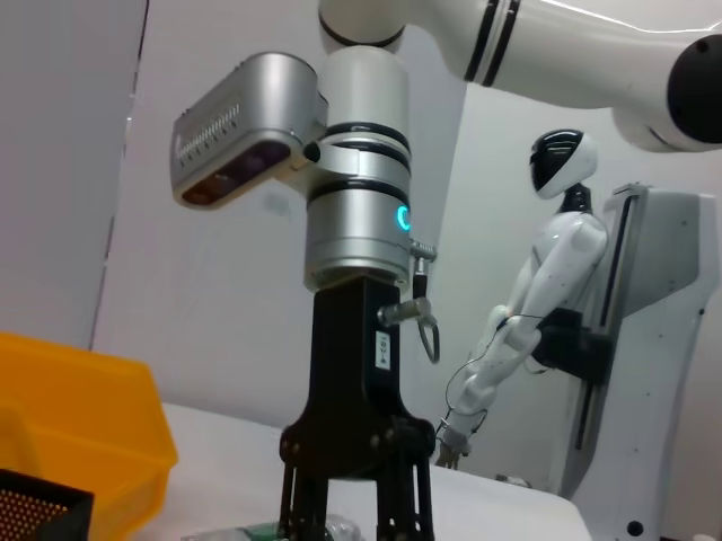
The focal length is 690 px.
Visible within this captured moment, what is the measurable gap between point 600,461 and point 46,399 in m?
1.785

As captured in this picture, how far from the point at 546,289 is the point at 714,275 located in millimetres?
465

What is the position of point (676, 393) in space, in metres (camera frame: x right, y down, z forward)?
(0.898, 0.334, 1.932)

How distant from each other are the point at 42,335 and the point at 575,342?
5.084 feet

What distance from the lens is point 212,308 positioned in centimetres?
86.2

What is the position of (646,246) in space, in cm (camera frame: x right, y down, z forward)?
(81.1, -7.8, 191.8)

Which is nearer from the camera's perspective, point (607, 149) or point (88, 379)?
point (88, 379)

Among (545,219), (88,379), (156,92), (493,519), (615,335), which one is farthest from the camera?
(545,219)

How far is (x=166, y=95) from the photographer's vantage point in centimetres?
85.5

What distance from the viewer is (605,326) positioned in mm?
1989

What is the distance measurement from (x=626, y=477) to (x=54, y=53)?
183.2 centimetres

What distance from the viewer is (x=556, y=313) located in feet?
6.421

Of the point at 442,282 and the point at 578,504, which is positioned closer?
the point at 578,504

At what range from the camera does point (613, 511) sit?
1967 mm

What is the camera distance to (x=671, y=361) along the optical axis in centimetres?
192.8

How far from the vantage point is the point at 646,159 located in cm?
271.4

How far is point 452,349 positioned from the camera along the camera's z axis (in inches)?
106.62

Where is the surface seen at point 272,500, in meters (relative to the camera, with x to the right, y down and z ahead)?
(-0.071, 0.200, 0.607)

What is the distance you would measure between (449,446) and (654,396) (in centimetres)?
59.4

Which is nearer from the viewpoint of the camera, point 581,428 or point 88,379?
point 88,379

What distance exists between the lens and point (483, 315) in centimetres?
269.0

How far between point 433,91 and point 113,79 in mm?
379

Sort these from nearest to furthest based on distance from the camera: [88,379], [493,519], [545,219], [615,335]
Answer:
[88,379] → [493,519] → [615,335] → [545,219]
